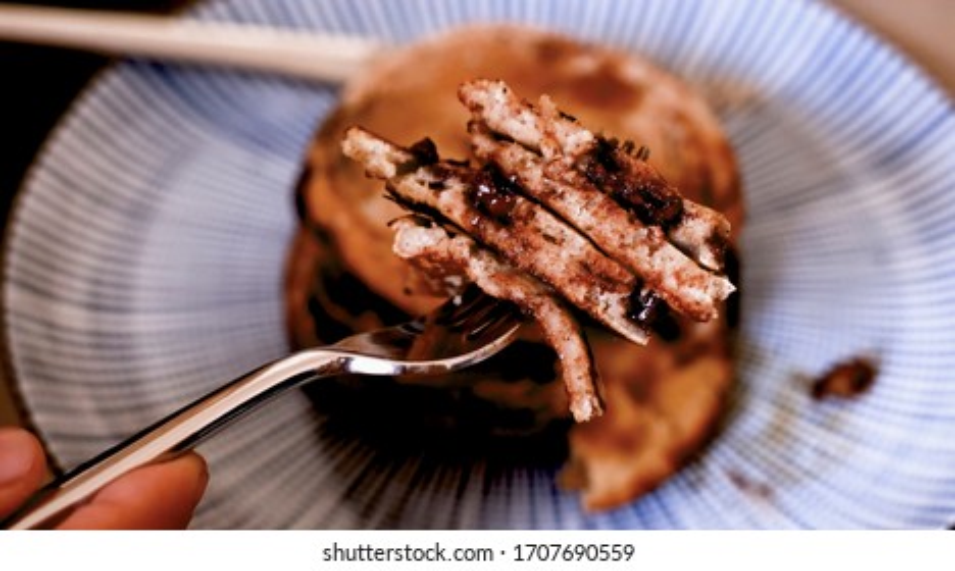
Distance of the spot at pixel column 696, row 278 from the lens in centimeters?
roughly 27.4 cm
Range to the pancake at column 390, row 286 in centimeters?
roughly 33.8 cm
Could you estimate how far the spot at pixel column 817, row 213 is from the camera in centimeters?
roughly 37.9 cm
